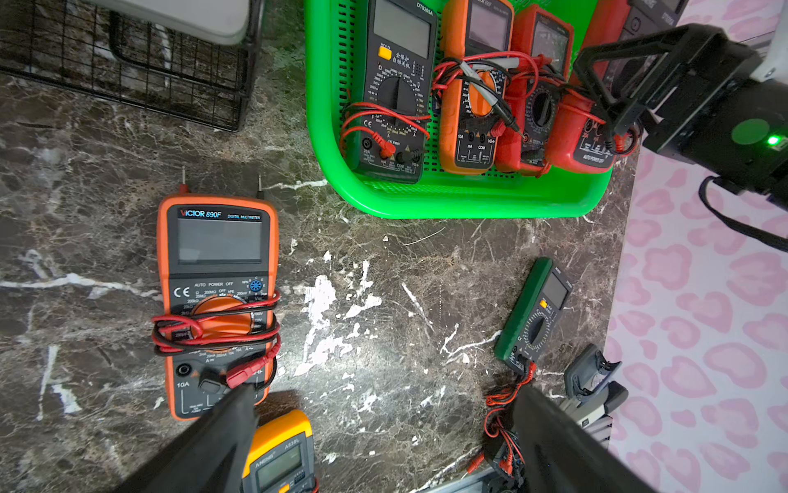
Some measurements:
Which object is farther from the gripper's fingertips in 3D space, the black multimeter at <540, 303> or the orange multimeter at <217, 235>?
Answer: The black multimeter
Pick the one closer to the gripper's fingertips: the red multimeter at <543, 35> or the green basket at <420, 202>?
Answer: The green basket
